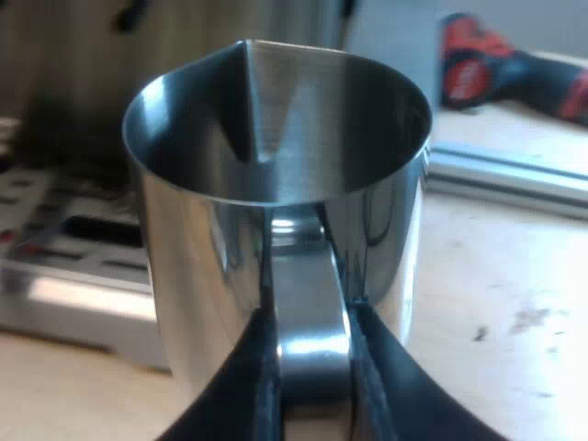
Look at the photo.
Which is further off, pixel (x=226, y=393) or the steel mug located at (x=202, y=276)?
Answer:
The steel mug located at (x=202, y=276).
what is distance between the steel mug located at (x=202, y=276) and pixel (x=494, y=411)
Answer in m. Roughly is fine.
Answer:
0.27 m.
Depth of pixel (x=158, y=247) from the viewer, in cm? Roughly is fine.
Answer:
14 cm.
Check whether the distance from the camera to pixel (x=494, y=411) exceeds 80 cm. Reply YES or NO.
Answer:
NO.
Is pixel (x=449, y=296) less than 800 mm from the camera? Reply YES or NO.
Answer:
YES.
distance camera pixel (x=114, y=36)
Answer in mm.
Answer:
335 mm.
